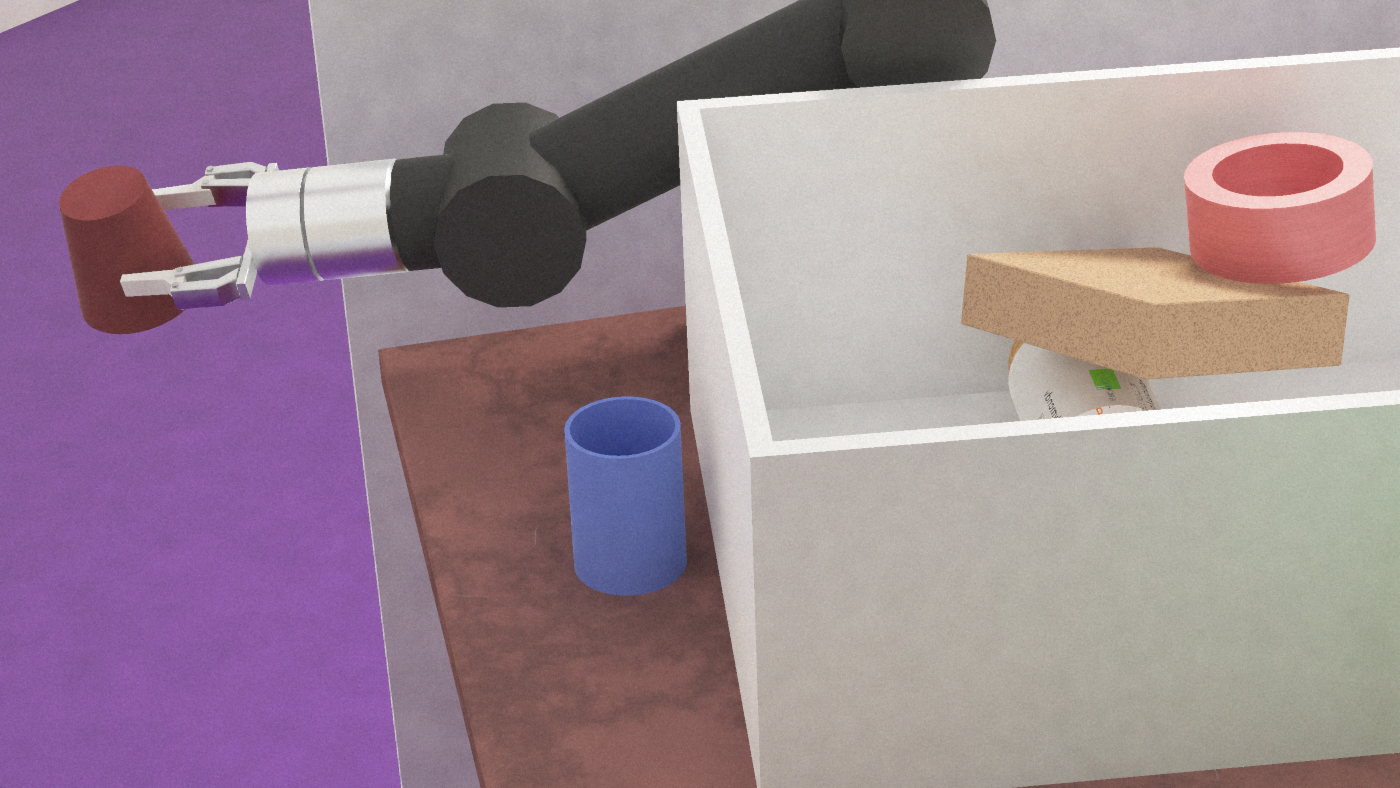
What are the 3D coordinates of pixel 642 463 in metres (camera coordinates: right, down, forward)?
(-0.033, 0.039, 1.584)

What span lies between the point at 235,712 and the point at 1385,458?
1.889m

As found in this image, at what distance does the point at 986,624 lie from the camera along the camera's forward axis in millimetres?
1412

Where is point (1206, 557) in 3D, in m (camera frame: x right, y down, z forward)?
(0.255, 0.082, 1.404)

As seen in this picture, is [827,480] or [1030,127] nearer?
[827,480]

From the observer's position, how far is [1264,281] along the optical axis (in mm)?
1617

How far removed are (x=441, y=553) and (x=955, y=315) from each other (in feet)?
1.186

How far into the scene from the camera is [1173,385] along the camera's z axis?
180.0 cm

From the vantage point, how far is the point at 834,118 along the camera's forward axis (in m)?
1.688

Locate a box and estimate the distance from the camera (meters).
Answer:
(1152,312), 1.526 meters

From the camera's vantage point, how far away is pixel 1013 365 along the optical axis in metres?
1.726

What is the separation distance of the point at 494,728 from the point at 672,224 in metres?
0.617

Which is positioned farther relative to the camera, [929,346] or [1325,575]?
[929,346]

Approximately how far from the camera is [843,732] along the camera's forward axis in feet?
4.723

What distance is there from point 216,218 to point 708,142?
2.448 metres

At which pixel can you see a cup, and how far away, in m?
(118, 246), 1.778 m

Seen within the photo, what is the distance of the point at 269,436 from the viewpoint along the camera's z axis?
3521 millimetres

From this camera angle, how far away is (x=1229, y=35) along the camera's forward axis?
6.814 feet

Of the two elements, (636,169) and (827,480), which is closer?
(827,480)
